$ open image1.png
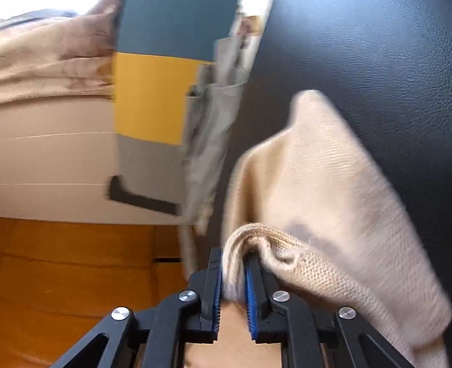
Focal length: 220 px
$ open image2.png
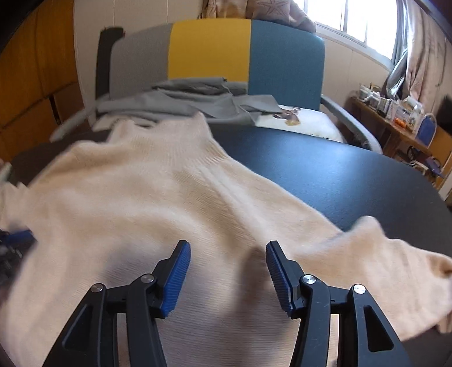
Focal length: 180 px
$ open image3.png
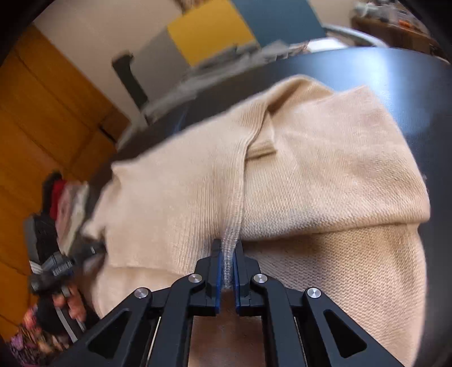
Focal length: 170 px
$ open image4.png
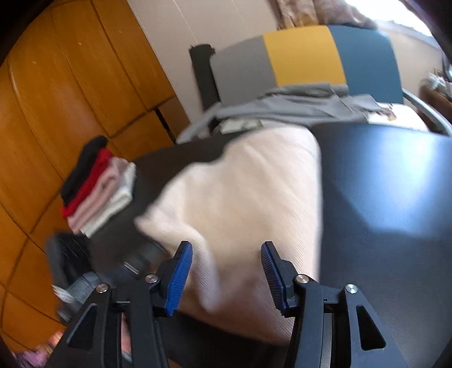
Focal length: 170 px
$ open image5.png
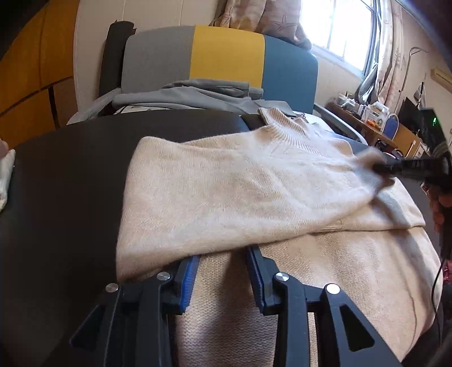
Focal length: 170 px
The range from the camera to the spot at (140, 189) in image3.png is 20.8cm.
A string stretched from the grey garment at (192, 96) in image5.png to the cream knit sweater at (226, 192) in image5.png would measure 62.2cm.
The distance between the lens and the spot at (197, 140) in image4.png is 57.7cm.
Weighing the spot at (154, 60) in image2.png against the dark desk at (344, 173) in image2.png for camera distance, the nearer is the dark desk at (344, 173) in image2.png.
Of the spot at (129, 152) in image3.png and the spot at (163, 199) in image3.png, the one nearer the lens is the spot at (163, 199) in image3.png.
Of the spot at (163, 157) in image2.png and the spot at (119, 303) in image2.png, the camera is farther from the spot at (163, 157) in image2.png.
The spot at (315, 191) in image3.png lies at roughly 10.1cm from the camera.
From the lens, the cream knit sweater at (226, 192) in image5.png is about 14.6cm away.
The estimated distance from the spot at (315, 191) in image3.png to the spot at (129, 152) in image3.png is 52.2cm.
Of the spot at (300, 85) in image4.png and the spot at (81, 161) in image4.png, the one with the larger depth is the spot at (300, 85) in image4.png.
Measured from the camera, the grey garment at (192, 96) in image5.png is 60.8cm away.
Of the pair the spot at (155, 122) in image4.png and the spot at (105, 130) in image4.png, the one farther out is the spot at (155, 122) in image4.png.
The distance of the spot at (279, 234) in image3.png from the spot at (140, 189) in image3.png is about 18.1cm.
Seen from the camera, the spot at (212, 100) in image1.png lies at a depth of 71.1cm.
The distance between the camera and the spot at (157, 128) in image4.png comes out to 115.7cm.
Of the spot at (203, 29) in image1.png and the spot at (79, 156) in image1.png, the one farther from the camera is the spot at (79, 156) in image1.png.
